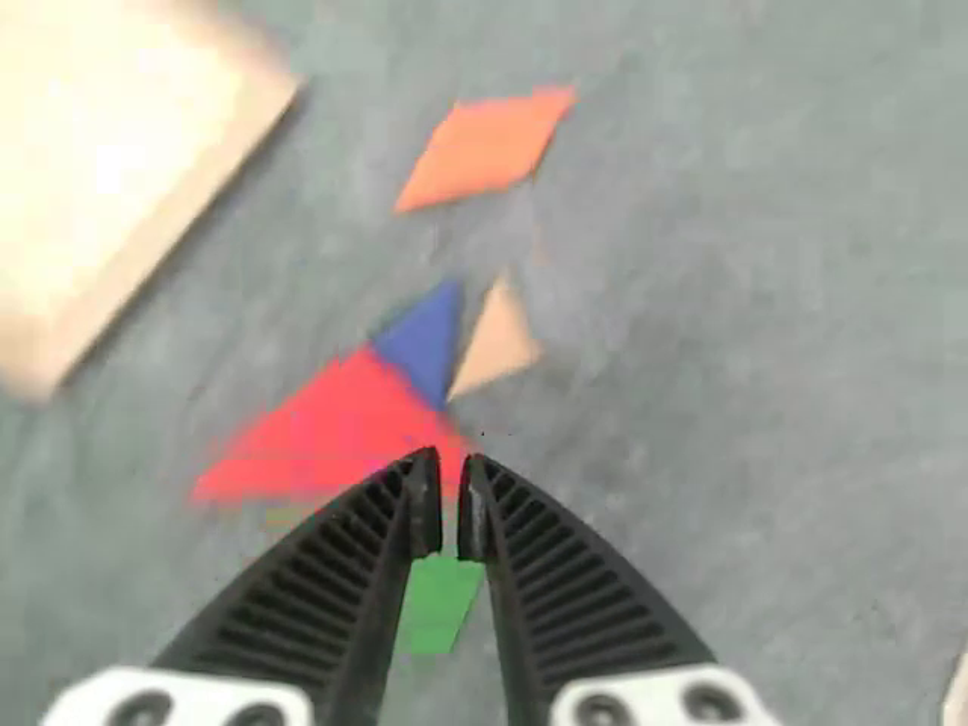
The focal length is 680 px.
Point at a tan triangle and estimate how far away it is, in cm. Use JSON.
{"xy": [498, 345], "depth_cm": 24.0}
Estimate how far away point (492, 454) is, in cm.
24.3
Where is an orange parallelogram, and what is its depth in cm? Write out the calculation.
Pixel: (484, 144)
Endpoints: (472, 102), (494, 189)
Span in the image = √((494 - 472)² + (189 - 102)²) = 90 px
Actual span ≈ 3.1 cm
Distance from the camera = focal length · actual span / span in the image = 680 · 3.1 / 90 = 23.4 cm
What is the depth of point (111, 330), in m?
0.202
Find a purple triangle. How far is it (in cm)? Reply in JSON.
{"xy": [425, 338], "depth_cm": 22.7}
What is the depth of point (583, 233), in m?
0.252
